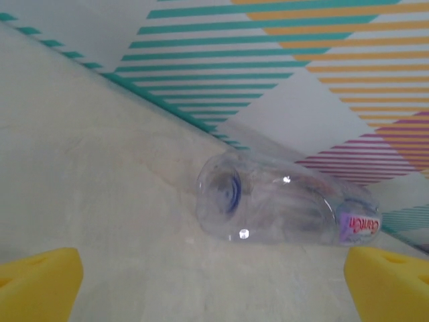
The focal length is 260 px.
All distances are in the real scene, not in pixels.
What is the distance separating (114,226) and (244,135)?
0.424 ft

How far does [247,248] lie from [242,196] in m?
0.05

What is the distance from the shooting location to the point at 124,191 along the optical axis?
0.473 ft

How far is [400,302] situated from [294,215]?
0.12 m

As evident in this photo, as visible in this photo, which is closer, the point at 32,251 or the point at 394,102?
the point at 32,251

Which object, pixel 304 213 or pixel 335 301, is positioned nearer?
pixel 304 213

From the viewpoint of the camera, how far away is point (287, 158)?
0.24 m

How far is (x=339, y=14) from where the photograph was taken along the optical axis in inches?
5.02

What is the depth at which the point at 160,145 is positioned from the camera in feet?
0.55

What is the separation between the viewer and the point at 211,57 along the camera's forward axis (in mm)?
157

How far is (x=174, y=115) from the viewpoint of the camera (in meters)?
0.19

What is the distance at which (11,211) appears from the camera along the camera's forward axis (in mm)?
111

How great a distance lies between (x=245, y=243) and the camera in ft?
0.61

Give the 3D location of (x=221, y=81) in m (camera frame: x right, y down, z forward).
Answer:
(0.007, -0.052, 0.173)

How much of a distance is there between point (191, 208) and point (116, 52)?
10.7 cm

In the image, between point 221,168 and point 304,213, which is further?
point 304,213

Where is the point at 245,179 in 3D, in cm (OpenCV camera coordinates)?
(2.1, 1.0, 16.1)
